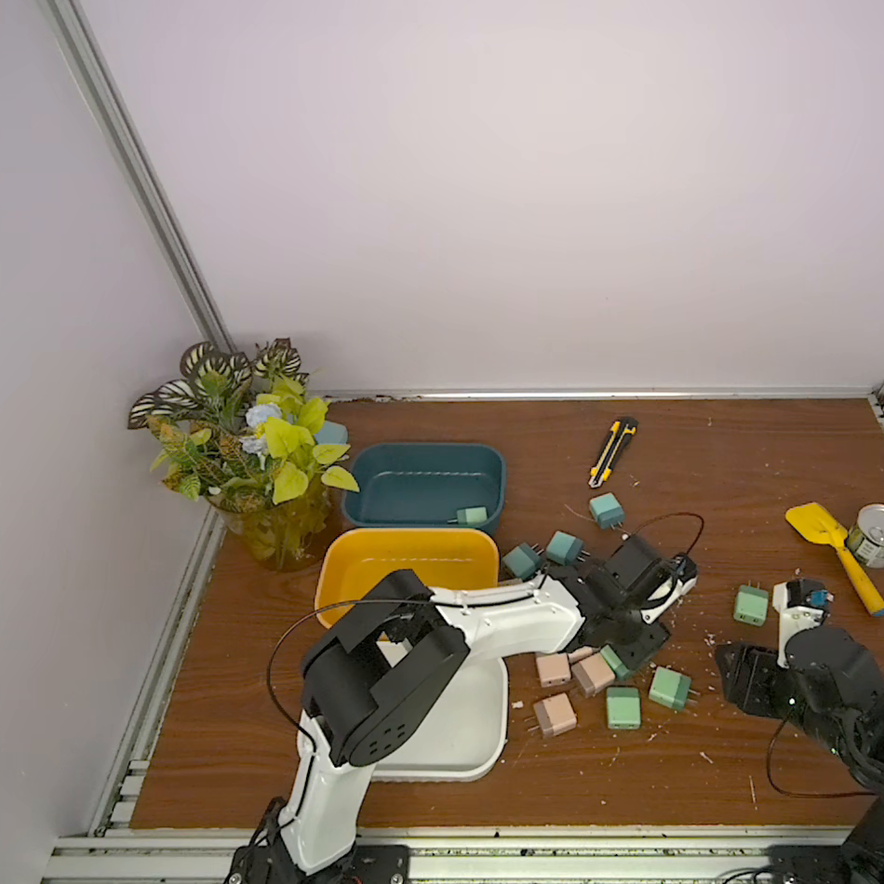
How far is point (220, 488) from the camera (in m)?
0.910
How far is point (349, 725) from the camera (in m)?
0.495
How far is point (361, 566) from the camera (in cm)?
100.0
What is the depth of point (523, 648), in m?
0.620
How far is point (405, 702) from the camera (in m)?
0.492
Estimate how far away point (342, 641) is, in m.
0.527
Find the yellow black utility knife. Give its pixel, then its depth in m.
(622, 429), 1.159 m
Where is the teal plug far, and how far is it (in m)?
(607, 510), 1.044 m
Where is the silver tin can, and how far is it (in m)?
(880, 530), 0.975 m
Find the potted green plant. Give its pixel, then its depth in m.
(241, 437), 0.870 m
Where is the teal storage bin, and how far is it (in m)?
(389, 484), 1.100 m
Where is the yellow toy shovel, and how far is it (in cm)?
(808, 520), 104.8 cm
